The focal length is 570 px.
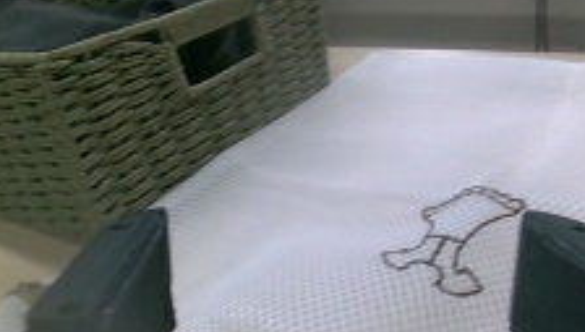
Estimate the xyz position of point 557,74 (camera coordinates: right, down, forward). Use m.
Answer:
(0.208, -0.071, 0.452)

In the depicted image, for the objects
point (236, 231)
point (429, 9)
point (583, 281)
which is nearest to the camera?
point (583, 281)

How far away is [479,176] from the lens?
335 millimetres

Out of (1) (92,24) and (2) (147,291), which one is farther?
(1) (92,24)

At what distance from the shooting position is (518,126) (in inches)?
15.16

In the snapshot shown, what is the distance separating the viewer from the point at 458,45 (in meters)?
1.605

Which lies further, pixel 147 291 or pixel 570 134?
pixel 570 134

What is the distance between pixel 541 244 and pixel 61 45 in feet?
1.399

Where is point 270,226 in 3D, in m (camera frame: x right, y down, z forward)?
(-0.013, 0.035, 0.324)

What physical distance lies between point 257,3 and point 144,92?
117 mm

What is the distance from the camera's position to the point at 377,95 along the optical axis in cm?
48.4

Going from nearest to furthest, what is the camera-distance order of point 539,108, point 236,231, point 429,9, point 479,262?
1. point 479,262
2. point 236,231
3. point 539,108
4. point 429,9

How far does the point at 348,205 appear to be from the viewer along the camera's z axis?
0.329 m

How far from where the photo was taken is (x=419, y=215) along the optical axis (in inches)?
12.08

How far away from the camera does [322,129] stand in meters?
0.435

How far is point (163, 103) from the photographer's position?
0.355m

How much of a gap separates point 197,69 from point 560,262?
35.0 cm

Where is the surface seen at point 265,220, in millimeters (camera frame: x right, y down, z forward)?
(-16, 32, 331)

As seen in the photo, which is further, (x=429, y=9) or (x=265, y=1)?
(x=429, y=9)

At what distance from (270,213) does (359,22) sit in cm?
148.4

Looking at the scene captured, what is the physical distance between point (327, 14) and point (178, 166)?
1.485 metres

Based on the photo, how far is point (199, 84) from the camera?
379 millimetres

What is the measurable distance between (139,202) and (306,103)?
19.1 centimetres
